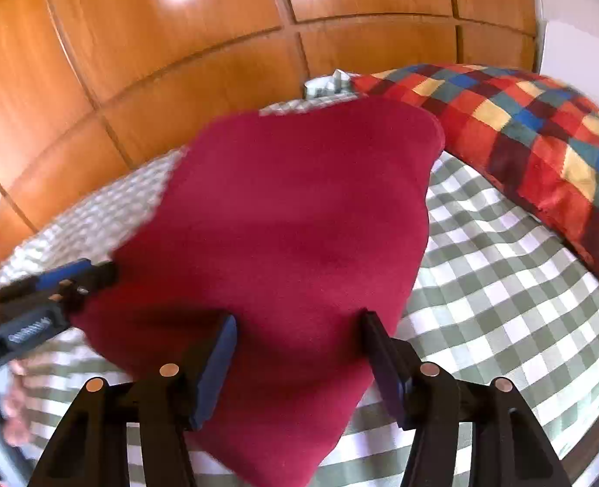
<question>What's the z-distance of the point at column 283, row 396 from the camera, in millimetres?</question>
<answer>90 millimetres.</answer>
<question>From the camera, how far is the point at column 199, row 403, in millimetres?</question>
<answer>63 millimetres.</answer>
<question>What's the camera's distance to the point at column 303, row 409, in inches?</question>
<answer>3.5 inches.</answer>
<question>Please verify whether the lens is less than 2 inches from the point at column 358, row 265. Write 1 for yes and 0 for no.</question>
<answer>0</answer>
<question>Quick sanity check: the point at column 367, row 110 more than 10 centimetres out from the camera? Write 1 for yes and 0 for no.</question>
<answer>1</answer>
